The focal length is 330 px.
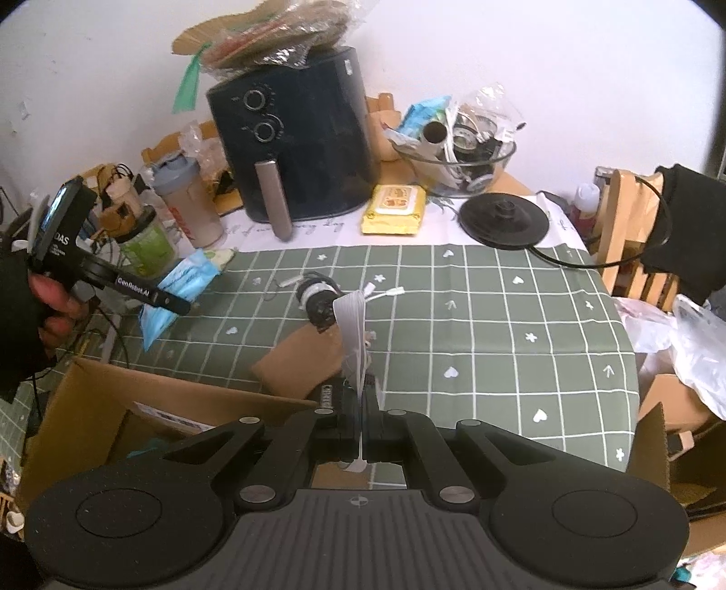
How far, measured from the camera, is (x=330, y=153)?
488 millimetres

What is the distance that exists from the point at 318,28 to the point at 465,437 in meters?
0.480

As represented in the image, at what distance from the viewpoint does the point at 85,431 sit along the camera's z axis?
237mm

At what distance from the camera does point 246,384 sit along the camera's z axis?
389 mm

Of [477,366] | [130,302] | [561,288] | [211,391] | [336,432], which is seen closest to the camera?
[336,432]

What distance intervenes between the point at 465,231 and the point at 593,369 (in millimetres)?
286

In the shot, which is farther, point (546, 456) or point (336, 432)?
point (336, 432)

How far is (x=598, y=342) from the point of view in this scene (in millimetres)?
336

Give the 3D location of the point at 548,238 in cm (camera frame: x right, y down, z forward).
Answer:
(29.6, -12.0, 46.1)

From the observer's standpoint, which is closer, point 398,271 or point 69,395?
point 69,395

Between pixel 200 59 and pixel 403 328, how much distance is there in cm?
46.9

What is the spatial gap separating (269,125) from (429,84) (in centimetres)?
44.0

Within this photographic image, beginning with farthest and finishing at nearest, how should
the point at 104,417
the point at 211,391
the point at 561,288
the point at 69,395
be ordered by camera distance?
the point at 561,288, the point at 104,417, the point at 69,395, the point at 211,391

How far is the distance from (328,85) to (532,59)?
505 mm

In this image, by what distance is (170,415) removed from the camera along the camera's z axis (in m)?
0.243

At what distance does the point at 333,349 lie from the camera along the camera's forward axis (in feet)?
1.252

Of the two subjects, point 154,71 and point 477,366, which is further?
point 154,71

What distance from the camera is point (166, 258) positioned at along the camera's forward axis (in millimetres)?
572

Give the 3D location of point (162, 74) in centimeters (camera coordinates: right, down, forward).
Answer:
(-58.0, -72.0, 69.5)

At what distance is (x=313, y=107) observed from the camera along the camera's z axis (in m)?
0.426

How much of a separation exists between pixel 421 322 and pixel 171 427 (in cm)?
29.8

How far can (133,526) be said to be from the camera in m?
0.041

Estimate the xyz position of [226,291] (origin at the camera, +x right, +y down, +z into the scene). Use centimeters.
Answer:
(-20.6, -3.9, 50.7)
